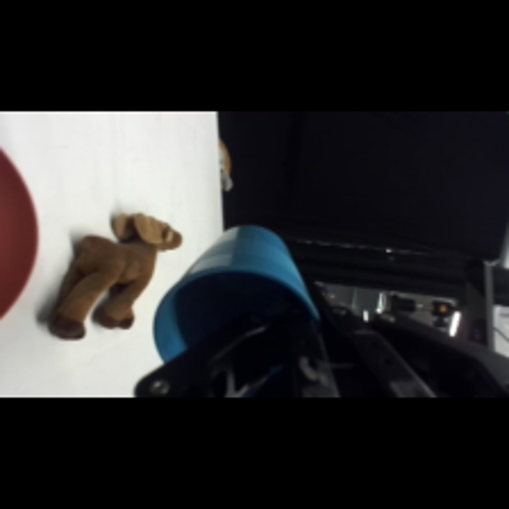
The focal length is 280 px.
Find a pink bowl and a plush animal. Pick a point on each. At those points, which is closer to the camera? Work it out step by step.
Pink bowl: pixel (12, 253), depth ≈ 21.9 cm
Plush animal: pixel (114, 273), depth ≈ 34.2 cm
Compare the depths: 21.9 < 34.2
Closer: pink bowl
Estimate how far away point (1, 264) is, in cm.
21.7
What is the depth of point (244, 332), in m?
0.105
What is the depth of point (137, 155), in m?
0.424
